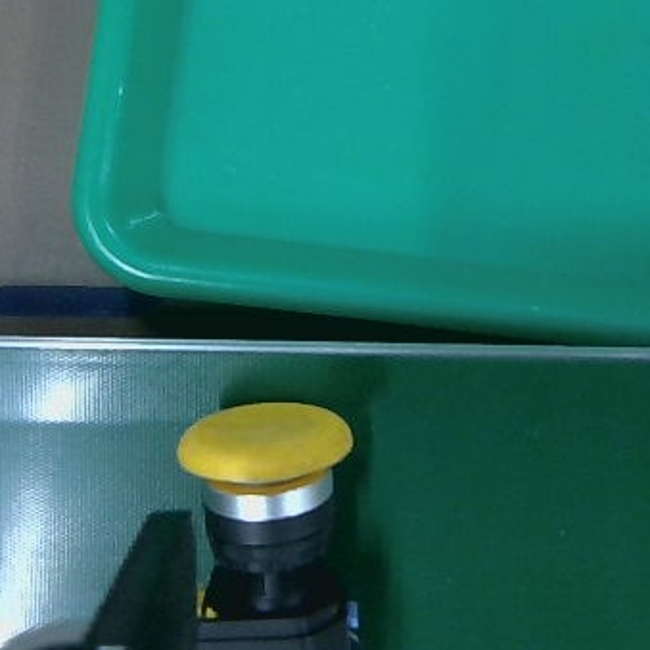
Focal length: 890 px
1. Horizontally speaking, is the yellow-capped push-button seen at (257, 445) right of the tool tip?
No.
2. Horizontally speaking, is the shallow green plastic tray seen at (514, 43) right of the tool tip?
Yes.
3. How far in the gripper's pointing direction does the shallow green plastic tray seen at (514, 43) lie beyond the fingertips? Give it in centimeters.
14.4
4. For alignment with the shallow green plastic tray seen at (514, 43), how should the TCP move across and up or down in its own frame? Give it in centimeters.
3.8 to the right; 9.9 up
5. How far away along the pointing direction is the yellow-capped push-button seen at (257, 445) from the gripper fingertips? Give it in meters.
0.035
